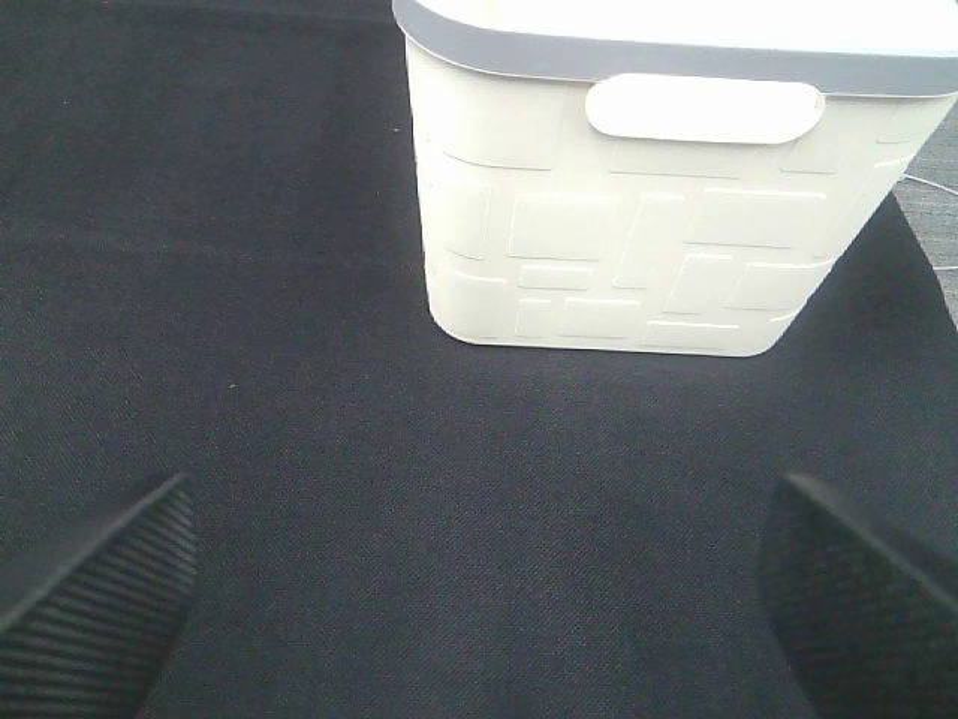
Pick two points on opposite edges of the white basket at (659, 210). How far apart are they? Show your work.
Physical size ≈ 20.4 cm
Edges: (418, 178), (898, 178)
Size in the image = 898 − 418 = 480 px
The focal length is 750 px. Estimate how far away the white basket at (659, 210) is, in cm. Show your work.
Distance from the camera = focal length × physical size / size in the image = 750 × 20.4 / 480 = 31.9 cm
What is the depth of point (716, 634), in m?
0.328
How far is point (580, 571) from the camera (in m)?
0.341
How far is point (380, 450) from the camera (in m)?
0.374
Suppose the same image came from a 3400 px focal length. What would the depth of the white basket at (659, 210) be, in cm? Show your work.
Distance from the camera = focal length × physical size / size in the image = 3400 × 20.4 / 480 = 144.5 cm
